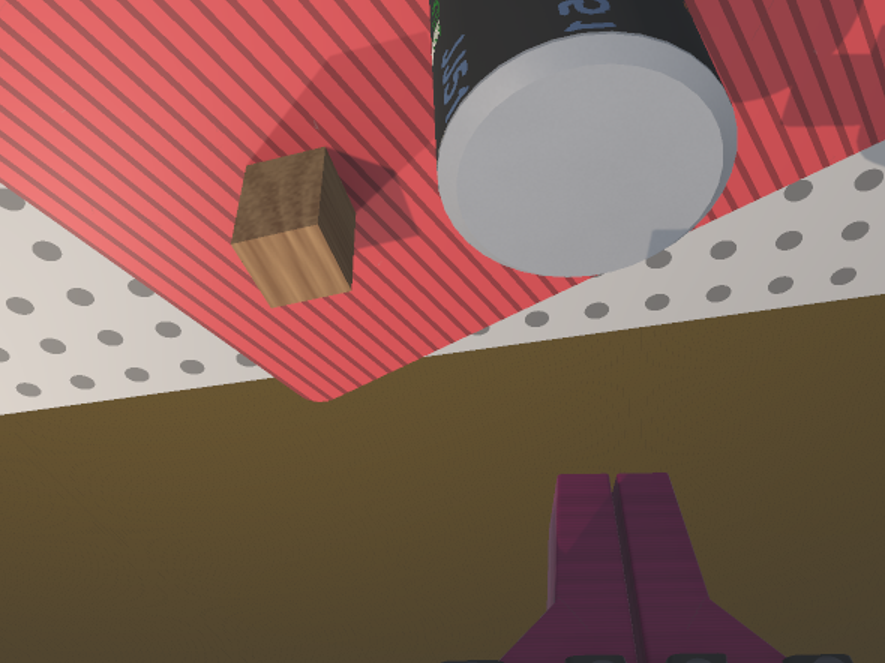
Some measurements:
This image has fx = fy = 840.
The distance separating the spot at (590,24) from the fingertips is 9.4 cm.
I need to move sideways to line up with the block at (296,228), and the move is 7.6 cm left.
The distance from the fingertips to the can at (573,114) is 8.3 cm.
